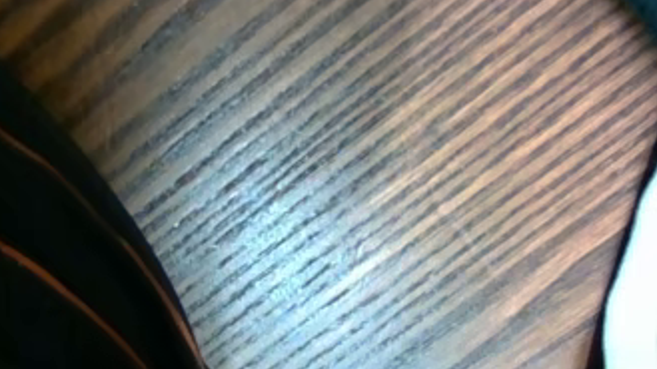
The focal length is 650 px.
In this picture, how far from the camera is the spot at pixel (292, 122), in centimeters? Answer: approximately 8.1 centimeters
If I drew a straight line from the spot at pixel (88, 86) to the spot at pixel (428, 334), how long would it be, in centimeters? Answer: approximately 6.5 centimeters
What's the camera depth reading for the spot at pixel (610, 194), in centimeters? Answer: approximately 10.8 centimeters
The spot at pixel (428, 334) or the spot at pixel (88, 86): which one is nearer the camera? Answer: the spot at pixel (88, 86)
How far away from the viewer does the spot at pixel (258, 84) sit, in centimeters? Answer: approximately 7.8 centimeters
